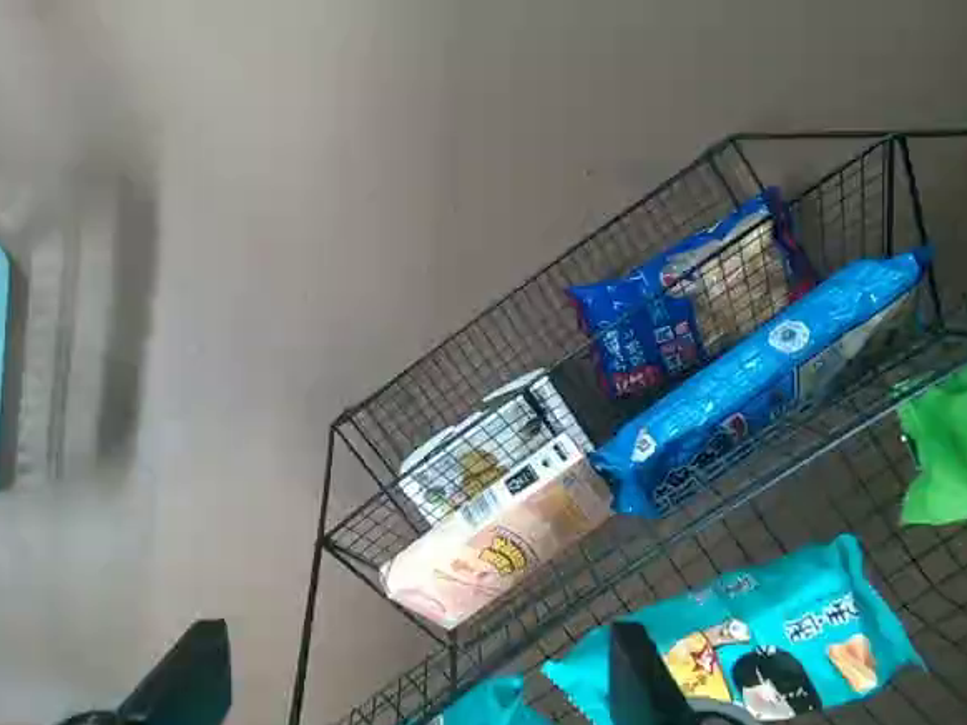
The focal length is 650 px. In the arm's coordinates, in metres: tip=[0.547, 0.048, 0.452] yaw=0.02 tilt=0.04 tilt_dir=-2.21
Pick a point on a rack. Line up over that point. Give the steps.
Rack: pixel (474, 328)
Where the gripper would land: (464, 389)
Gap right in the image ~ 0.009 m
Gap up in the image ~ 0.055 m
Image right, in the arm's axes = (cos(yaw), sin(yaw)) = (cos(0.02), sin(0.02)) = (1.000, 0.020)
Image up, in the arm's axes = (-sin(yaw), cos(yaw)) = (-0.020, 1.000)
Move = gap right * image right + gap up * image up = 0.009 * (1.000, 0.020) + 0.055 * (-0.020, 1.000) = (0.008, 0.055) m
Target = tip + move = (0.547, 0.048) + (0.008, 0.055) = (0.555, 0.103) m
Distance to move = sqrt(0.008**2 + 0.055**2) = 0.056 m
Lined up already (within 0.02 m)? 0.056 >= 0.02, so no
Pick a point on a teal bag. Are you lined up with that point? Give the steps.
Teal bag: pixel (755, 641)
Where the gripper would land: (464, 389)
Gap right in the image ~ 0.107 m
Gap up in the image ~ -0.038 m
Image right, in the arm's axes = (cos(yaw), sin(yaw)) = (cos(0.02), sin(0.02)) = (1.000, 0.020)
Image up, in the arm's axes = (-sin(yaw), cos(yaw)) = (-0.020, 1.000)
Move = gap right * image right + gap up * image up = 0.107 * (1.000, 0.020) + (-0.038) * (-0.020, 1.000) = (0.108, -0.036) m
Target = tip + move = (0.547, 0.048) + (0.108, -0.036) = (0.655, 0.012) m
Distance to move = sqrt(0.108**2 + (-0.036)**2) = 0.114 m
Lined up (within 0.02 m)? 0.114 >= 0.02, so no
